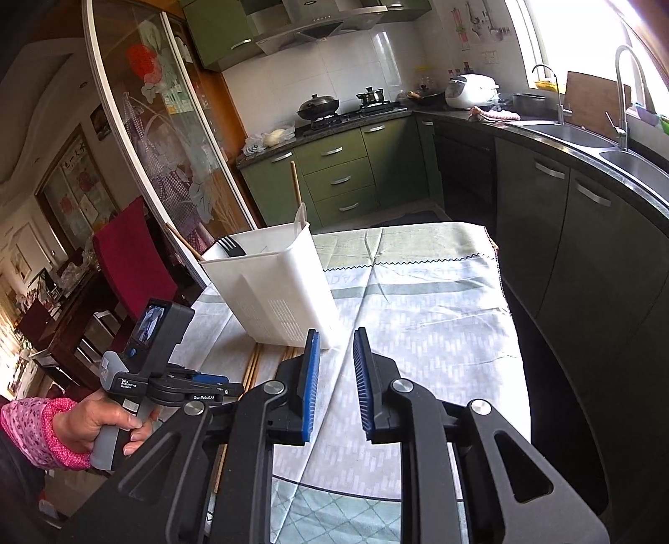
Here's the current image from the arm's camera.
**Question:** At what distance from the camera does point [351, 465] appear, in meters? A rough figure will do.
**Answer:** approx. 0.21 m

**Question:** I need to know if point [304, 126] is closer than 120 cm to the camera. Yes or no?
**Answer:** no

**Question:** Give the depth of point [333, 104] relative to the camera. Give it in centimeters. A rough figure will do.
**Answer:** approx. 155 cm

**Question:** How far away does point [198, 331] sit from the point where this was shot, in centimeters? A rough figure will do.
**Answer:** approx. 45 cm

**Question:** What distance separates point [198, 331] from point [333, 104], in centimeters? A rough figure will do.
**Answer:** approx. 175 cm

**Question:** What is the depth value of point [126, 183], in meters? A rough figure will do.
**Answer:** approx. 2.02 m

